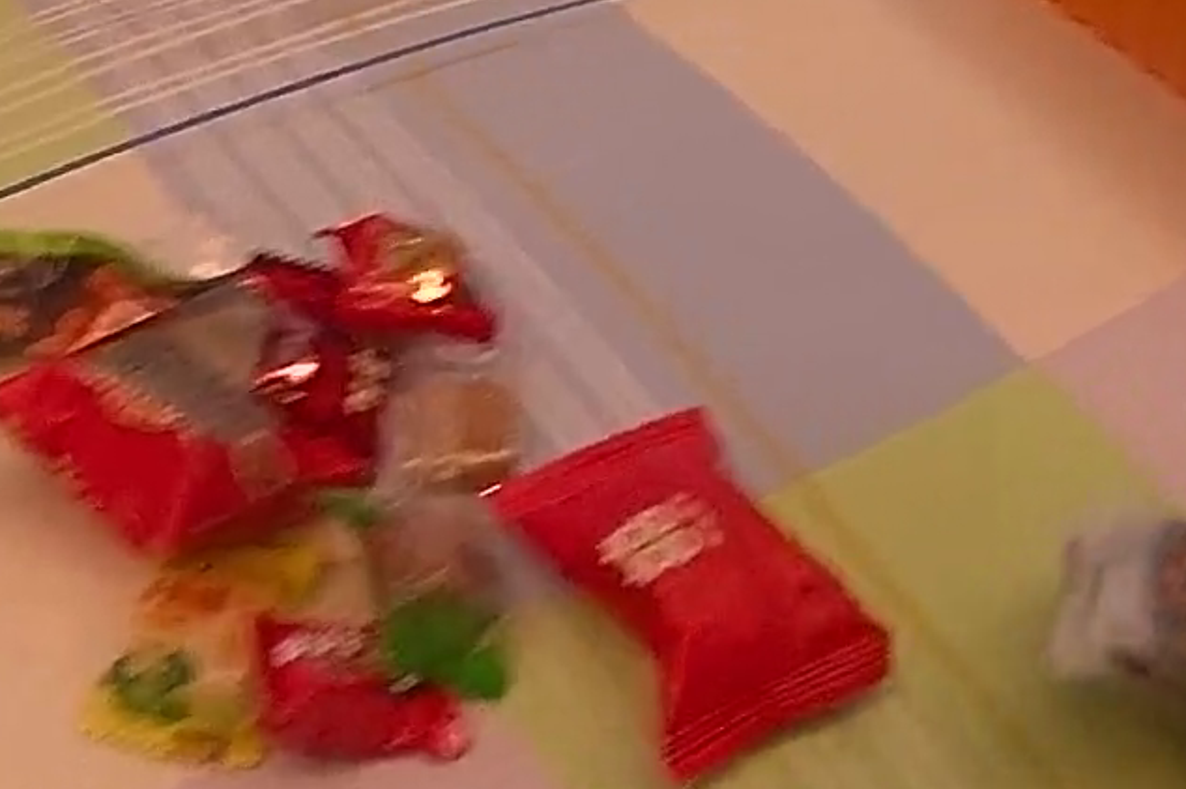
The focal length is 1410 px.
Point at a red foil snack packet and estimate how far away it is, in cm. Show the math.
Location: (646, 524)
Endpoints: (603, 440), (791, 724)
Size in pixels = √((791 − 603)² + (724 − 440)²) = 341 px
True size ≈ 6.3 cm
Distance from the camera = focal length × true size ÷ size in pixels = 1410 × 6.3 ÷ 341 = 26.0 cm
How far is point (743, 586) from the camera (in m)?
0.24
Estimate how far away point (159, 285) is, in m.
0.28
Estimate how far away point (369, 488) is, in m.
0.27
